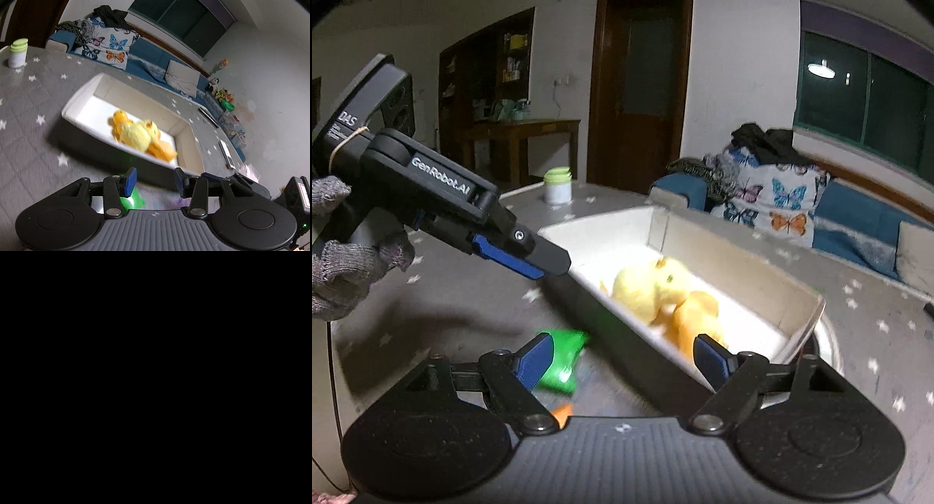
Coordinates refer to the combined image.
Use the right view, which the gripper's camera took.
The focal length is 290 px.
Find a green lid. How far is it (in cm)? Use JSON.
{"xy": [557, 174], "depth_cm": 59.8}
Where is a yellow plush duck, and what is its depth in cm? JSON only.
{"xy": [654, 290], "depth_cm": 26.4}
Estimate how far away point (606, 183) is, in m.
2.628
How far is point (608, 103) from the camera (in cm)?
224.4
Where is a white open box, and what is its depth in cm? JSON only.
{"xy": [734, 270], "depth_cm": 33.4}
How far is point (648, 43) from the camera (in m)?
1.908
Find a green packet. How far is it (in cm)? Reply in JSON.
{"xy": [562, 358], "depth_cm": 23.2}
